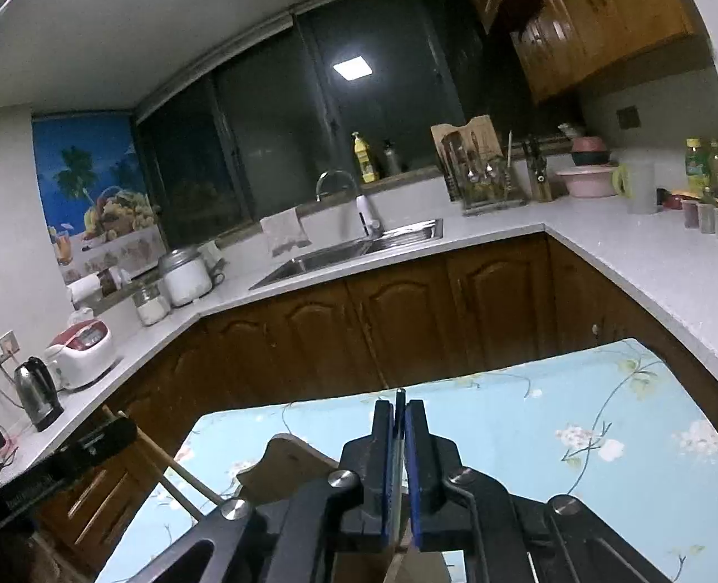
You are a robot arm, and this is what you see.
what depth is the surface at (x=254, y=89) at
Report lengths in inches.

68.6 in

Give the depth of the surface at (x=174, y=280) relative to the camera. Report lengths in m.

1.652 m

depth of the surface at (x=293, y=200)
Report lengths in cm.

189.5 cm

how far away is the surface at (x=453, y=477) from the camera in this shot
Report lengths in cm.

7.0 cm

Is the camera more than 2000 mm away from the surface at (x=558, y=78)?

Nope

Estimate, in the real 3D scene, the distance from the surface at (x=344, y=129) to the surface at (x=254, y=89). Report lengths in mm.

664 mm

